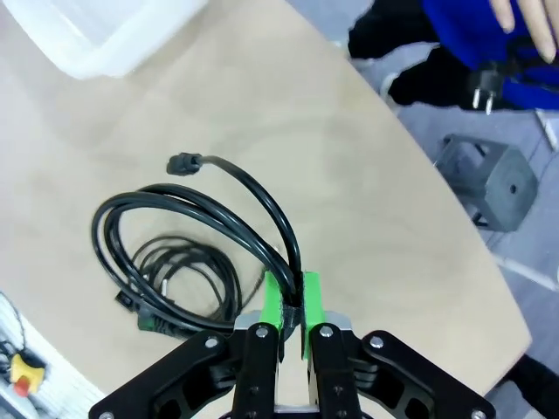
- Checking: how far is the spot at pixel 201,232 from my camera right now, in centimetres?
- 37 cm, roughly.
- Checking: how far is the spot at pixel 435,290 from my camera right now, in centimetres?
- 41 cm, roughly.
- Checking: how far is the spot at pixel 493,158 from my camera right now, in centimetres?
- 93 cm, roughly.
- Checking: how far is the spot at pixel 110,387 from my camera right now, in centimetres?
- 40 cm, roughly.
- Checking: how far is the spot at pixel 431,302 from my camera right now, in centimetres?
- 42 cm, roughly.
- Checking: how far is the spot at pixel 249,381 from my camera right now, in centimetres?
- 8 cm, roughly.
